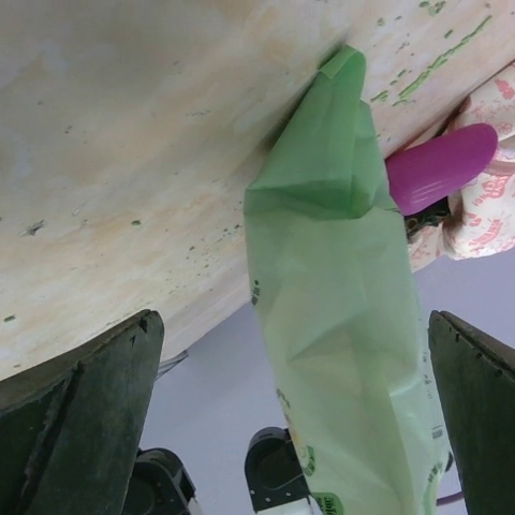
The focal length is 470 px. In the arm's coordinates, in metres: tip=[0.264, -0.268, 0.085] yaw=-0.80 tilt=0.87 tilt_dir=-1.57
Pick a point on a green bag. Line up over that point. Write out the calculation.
Green bag: at (334, 299)
Where the gripper would land: (157, 155)
Gap right in the image ≈ 0.017 m
Gap up in the image ≈ -0.029 m
Image right, in the arm's axes = (cos(yaw), sin(yaw)) = (cos(-0.80), sin(-0.80)) = (0.697, -0.717)
Image up, in the arm's axes = (-sin(yaw), cos(yaw)) = (0.717, 0.697)
Move = gap right · image right + gap up · image up = 0.017 · (0.697, -0.717) + (-0.029) · (0.717, 0.697) = (-0.009, -0.032) m
Target = tip + move = (0.264, -0.268) + (-0.009, -0.032) = (0.255, -0.300) m
Distance to move = √((-0.009)² + (-0.032)²) = 0.033 m
Lined up to begin with (within 0.02 m)? 0.033 ≥ 0.02, so no
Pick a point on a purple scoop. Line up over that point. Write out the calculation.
Purple scoop: at (431, 168)
Where the gripper would land: (157, 155)
Gap right in the image ≈ 0.189 m
Gap up in the image ≈ -0.263 m
Image right, in the arm's axes = (cos(yaw), sin(yaw)) = (cos(-0.80), sin(-0.80)) = (0.697, -0.717)
Image up, in the arm's axes = (-sin(yaw), cos(yaw)) = (0.717, 0.697)
Move = gap right · image right + gap up · image up = 0.189 · (0.697, -0.717) + (-0.263) · (0.717, 0.697) = (-0.057, -0.319) m
Target = tip + move = (0.264, -0.268) + (-0.057, -0.319) = (0.207, -0.587) m
Distance to move = √((-0.057)² + (-0.319)²) = 0.324 m
Lined up to begin with (within 0.02 m)? 0.324 ≥ 0.02, so no
